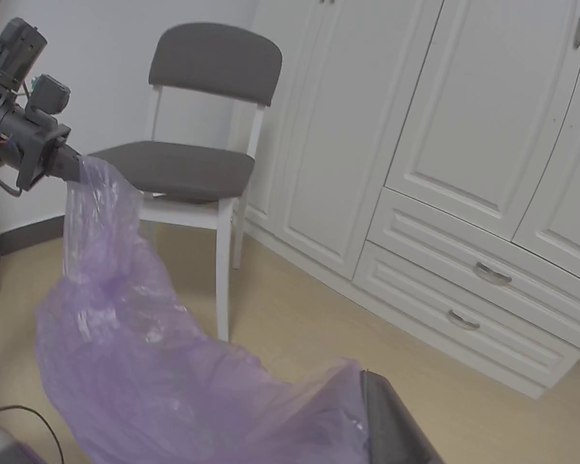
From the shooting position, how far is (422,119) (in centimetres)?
58.7

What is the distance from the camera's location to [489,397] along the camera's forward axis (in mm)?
506

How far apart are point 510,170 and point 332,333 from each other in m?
0.703

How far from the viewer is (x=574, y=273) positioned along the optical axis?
14.24 inches

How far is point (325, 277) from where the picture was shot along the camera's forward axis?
0.971 metres

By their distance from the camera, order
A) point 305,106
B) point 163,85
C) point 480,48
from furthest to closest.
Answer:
point 305,106 > point 163,85 > point 480,48

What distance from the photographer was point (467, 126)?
0.510 meters

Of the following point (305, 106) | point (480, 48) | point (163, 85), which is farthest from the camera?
point (305, 106)

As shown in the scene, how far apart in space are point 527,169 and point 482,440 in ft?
2.396

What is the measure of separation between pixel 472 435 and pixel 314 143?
40.32 inches

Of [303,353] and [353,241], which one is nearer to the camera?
[303,353]

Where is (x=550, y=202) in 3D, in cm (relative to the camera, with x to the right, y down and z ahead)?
(62.5, -8.5, 39.5)

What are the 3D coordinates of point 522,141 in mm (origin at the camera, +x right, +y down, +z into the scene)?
(549, -240, 420)

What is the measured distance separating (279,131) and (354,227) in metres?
0.471

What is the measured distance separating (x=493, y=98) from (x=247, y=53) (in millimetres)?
686

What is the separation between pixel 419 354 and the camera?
68.3 centimetres

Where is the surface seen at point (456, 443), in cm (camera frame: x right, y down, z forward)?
(37.8, 53.2, 39.9)

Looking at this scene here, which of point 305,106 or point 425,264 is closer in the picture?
point 425,264

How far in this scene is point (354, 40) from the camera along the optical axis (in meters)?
0.664

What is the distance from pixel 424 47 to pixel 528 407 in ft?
3.843

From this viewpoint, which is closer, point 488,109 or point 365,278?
point 488,109

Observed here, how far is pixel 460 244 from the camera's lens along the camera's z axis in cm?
57.5

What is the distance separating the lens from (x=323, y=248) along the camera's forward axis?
931mm
